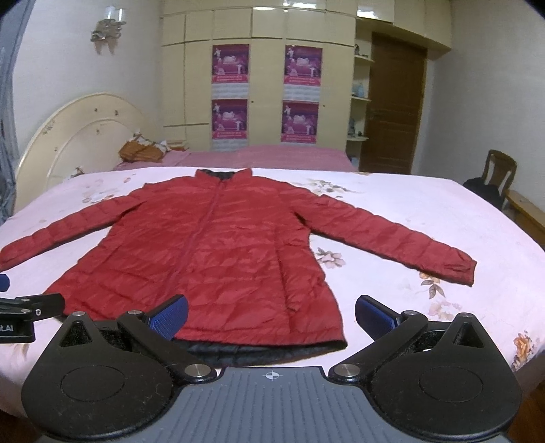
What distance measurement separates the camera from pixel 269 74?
2.30 metres

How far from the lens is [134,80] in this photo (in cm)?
177.6

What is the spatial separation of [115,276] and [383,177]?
891 millimetres

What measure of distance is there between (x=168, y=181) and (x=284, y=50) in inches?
90.10

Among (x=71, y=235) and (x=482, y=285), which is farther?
(x=71, y=235)

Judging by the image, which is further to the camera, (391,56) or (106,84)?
(391,56)

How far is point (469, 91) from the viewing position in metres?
1.92

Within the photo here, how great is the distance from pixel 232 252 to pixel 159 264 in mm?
124

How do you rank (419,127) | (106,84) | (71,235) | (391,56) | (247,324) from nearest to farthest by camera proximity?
(247,324)
(71,235)
(106,84)
(391,56)
(419,127)

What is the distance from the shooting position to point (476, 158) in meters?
2.03

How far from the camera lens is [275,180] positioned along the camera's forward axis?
73.7 cm

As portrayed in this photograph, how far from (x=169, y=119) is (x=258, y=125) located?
3.409 ft

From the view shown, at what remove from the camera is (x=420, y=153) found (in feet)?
10.31

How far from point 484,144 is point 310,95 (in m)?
1.97

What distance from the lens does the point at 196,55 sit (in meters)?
2.14

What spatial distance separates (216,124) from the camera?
2.60 m

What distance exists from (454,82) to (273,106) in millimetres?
2331

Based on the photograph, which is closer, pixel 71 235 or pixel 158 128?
pixel 71 235

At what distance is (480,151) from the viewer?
1.96 metres

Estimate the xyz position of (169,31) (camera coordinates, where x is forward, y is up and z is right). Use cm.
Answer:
(193.7, 220.2, -111.7)

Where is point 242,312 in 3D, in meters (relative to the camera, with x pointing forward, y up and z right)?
(0.306, -0.094, -0.038)

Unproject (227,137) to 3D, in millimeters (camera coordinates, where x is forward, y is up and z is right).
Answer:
(2679, 1097, -506)

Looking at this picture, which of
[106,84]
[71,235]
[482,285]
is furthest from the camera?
[106,84]
